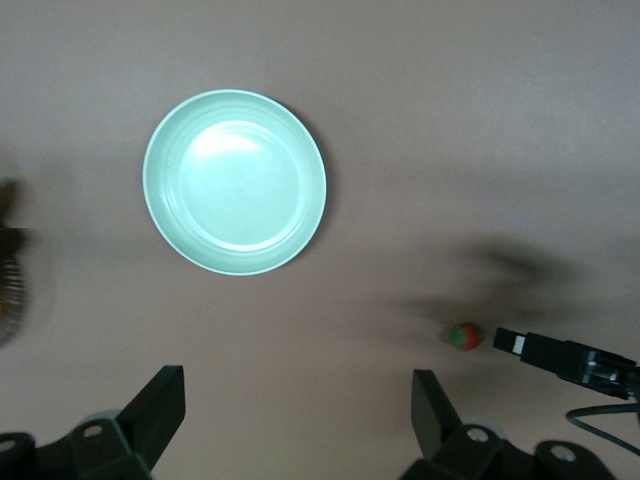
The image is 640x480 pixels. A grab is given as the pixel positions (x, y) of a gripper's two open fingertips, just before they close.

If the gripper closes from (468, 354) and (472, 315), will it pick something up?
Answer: Yes

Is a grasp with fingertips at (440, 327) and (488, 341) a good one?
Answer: Yes

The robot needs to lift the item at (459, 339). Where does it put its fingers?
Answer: [[443, 346], [483, 324]]

